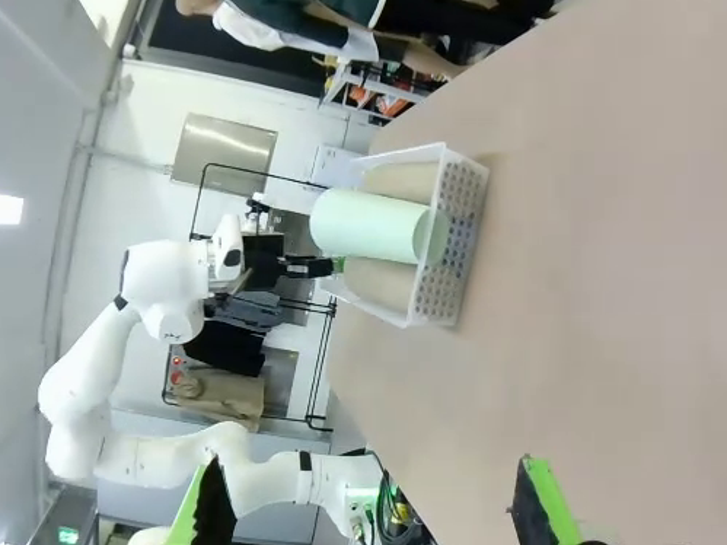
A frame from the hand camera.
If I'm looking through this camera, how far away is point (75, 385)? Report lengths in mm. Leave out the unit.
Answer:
824
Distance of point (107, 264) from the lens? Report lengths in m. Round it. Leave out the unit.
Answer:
3.88
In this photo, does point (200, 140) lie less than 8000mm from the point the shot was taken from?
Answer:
yes
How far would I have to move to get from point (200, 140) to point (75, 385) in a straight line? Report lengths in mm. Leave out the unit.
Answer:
3500
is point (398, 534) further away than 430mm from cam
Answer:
yes
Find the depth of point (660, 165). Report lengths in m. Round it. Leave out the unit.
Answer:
0.34
